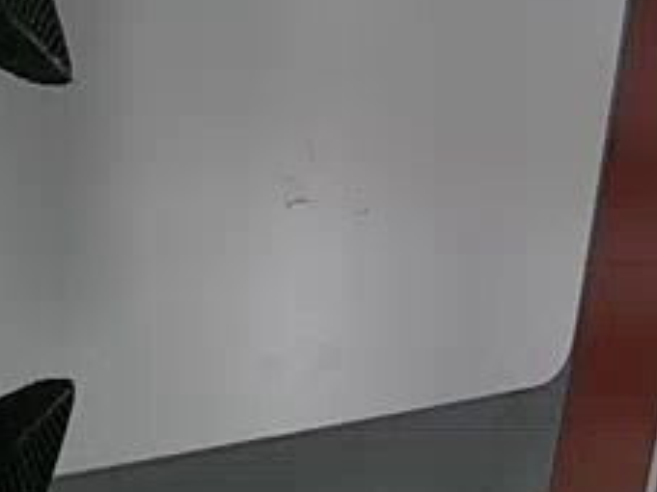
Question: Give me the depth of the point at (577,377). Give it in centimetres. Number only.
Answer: 228.5

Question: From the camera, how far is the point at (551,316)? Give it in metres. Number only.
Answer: 0.542

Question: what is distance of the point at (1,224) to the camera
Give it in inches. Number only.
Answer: 10.4

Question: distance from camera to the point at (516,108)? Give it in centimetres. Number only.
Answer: 46.5

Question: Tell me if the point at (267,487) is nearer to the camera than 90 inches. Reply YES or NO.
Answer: YES.

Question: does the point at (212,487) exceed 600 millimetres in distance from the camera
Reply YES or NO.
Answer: YES.

